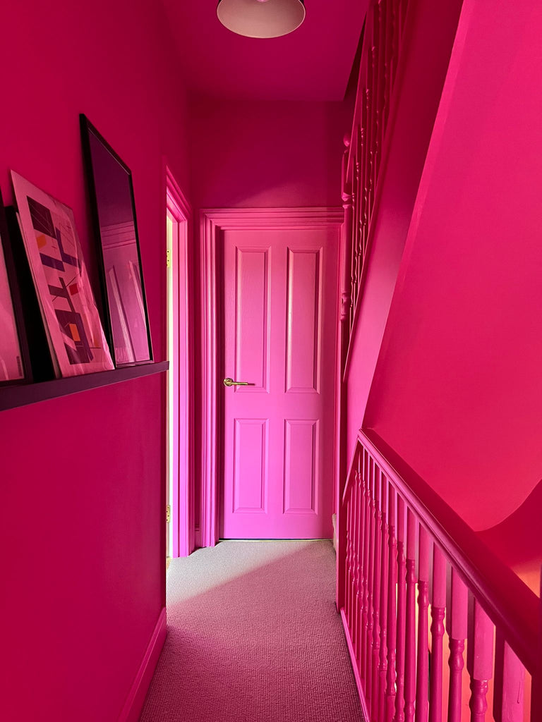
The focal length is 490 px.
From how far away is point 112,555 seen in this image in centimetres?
159

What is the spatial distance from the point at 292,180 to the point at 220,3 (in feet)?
4.43

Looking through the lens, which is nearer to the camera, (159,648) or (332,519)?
(159,648)

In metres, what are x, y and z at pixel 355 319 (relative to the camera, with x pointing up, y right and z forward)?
(0.18, 0.36, 2.11)

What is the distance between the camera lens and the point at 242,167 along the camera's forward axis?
323 centimetres

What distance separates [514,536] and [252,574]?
1.46 meters

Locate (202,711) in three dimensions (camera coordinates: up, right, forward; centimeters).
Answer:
(-133, -26, 187)

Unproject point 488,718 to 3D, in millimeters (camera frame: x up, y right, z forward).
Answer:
(-1114, 679, 1535)

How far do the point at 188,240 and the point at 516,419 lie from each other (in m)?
2.14

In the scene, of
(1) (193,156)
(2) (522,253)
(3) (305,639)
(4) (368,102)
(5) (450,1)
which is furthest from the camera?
(1) (193,156)

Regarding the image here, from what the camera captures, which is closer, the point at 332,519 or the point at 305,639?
the point at 305,639

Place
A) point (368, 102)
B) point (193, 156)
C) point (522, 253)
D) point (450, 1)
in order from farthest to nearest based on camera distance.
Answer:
point (193, 156) > point (368, 102) > point (522, 253) > point (450, 1)

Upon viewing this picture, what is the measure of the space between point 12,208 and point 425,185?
963mm

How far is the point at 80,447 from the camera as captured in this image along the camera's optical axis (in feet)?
4.38

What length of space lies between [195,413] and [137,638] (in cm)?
160

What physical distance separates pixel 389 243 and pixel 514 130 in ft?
1.43

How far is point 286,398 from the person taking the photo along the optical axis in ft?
11.1

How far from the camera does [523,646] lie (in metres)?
0.59

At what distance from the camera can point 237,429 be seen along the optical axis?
3398 mm

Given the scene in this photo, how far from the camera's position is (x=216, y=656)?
2.18m

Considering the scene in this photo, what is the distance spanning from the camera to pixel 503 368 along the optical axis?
1.88 metres

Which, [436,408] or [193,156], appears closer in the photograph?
[436,408]

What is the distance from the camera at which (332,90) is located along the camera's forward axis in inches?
121
